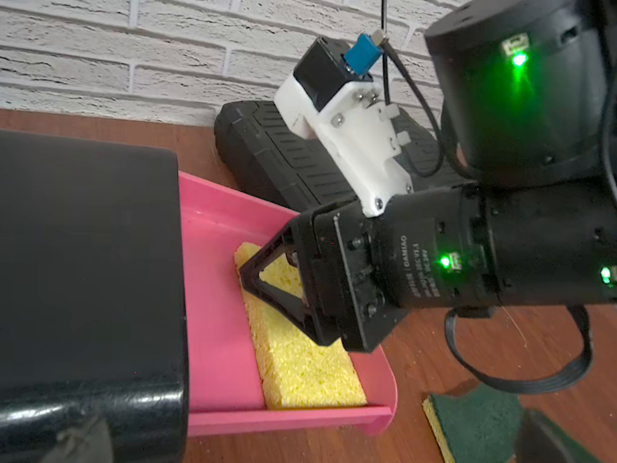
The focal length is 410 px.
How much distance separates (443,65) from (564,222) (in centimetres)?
7.7

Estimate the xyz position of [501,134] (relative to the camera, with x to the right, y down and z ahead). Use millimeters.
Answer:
(76, -36, 158)

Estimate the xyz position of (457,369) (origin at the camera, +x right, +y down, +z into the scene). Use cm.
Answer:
(16.5, 14.1, 46.8)

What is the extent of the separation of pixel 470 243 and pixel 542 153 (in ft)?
0.158

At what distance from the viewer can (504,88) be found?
0.488 feet

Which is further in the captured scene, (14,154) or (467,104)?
(14,154)

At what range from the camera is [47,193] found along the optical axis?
22.7 centimetres

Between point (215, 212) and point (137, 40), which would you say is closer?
point (215, 212)

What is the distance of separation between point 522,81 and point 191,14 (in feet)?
1.738

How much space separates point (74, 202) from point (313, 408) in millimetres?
184

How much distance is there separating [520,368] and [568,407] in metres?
0.061

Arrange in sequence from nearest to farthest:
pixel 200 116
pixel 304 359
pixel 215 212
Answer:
pixel 304 359
pixel 215 212
pixel 200 116

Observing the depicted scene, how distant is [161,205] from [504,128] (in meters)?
0.188

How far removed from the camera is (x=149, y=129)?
0.596m

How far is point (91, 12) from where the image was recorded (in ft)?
1.686

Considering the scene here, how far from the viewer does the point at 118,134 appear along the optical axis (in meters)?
0.566

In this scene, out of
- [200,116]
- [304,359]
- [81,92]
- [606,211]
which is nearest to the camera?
[606,211]

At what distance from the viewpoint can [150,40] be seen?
0.561 m

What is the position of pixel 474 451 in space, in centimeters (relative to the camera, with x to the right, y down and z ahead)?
(15.1, 18.4, 38.7)

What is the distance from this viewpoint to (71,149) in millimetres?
255

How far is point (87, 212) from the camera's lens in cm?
22.7

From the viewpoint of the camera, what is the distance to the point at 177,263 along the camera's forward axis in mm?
224

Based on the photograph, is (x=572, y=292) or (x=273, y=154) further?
(x=273, y=154)
